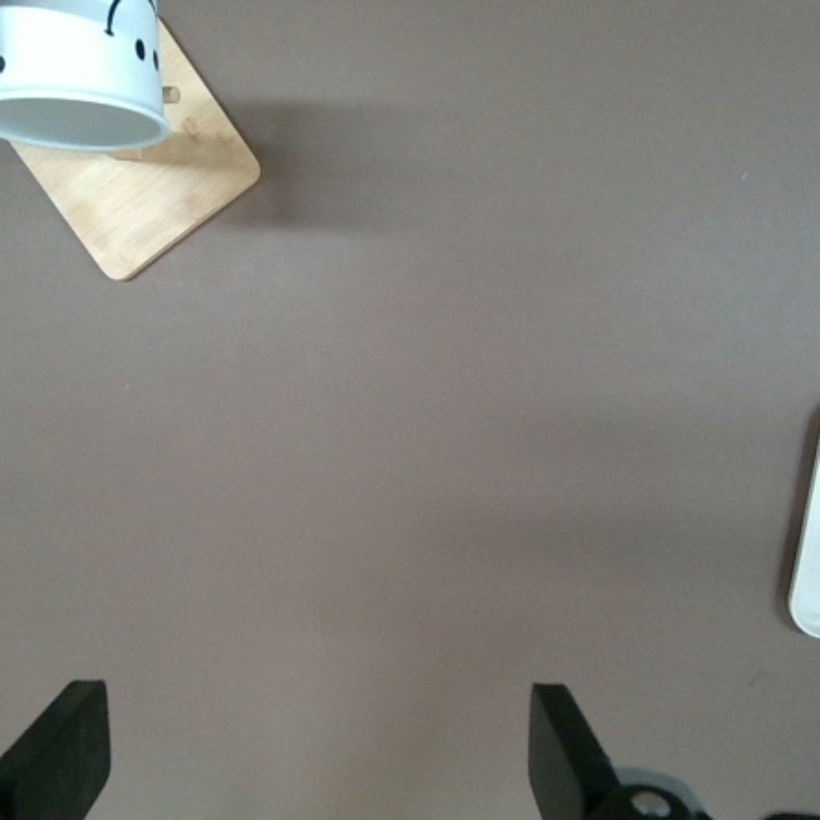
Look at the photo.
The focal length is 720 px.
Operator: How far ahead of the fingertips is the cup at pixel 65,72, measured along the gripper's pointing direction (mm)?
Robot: Close to 171 millimeters.
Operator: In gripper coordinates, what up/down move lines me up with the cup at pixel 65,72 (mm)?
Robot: Go 216 millimeters up.
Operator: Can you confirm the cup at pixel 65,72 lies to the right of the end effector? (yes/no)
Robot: no
